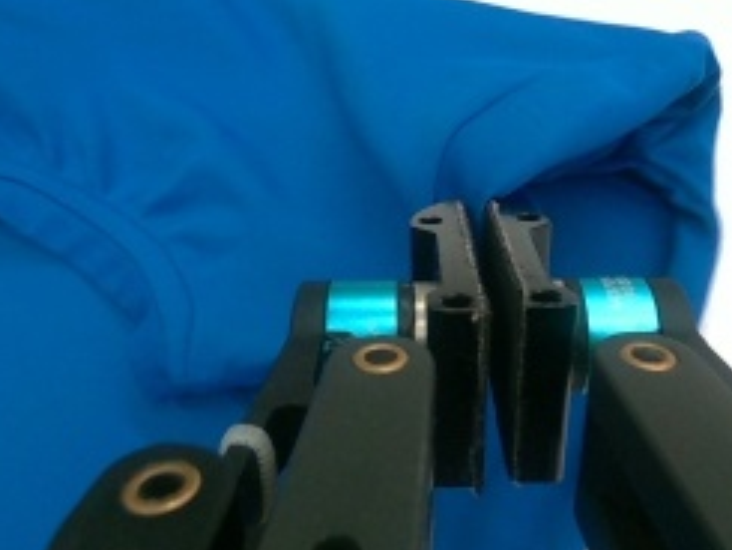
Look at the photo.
Question: the depth at point (147, 408)?
Answer: Around 168 millimetres.

Question: If I'm looking through this camera, how far away is point (646, 399)?
Answer: Around 63 millimetres.

Question: Which sits in front relative to the camera, point (667, 141) or point (461, 408)?
Answer: Point (461, 408).

